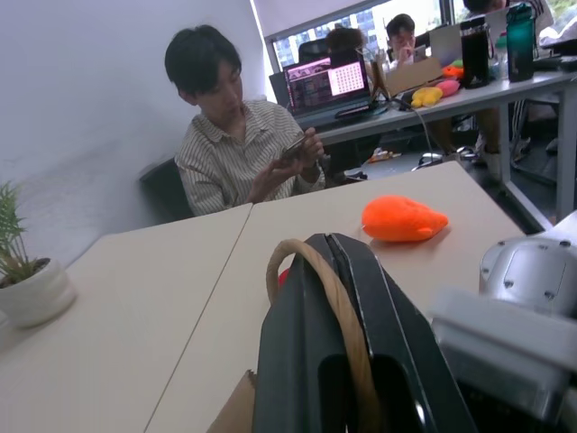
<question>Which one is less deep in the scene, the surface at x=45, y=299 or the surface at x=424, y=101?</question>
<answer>Pretty sure it's the surface at x=45, y=299.</answer>
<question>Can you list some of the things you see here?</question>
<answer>I can see people, tables, an open laptop, bottles, a potted plant, a bright orange object, some other colorful soft-looking items and a dark gripper.</answer>
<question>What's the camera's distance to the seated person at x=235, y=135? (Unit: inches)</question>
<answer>Approximately 39.4 in.</answer>
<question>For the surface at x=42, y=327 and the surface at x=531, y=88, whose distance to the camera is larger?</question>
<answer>The surface at x=531, y=88 is further away.</answer>
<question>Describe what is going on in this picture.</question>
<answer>A dark-haired person in a striped shirt sits at a pale table and looks down at a device in their hands. Behind them, other people are at a long desk by the windows, with a laptop and bottles on it. Dark gripper jaws reach into the view from the bottom.</answer>
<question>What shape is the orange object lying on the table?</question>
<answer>It is a rounded, elongated shape that narrows toward one end.</answer>
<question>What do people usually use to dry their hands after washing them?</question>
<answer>A towel</answer>
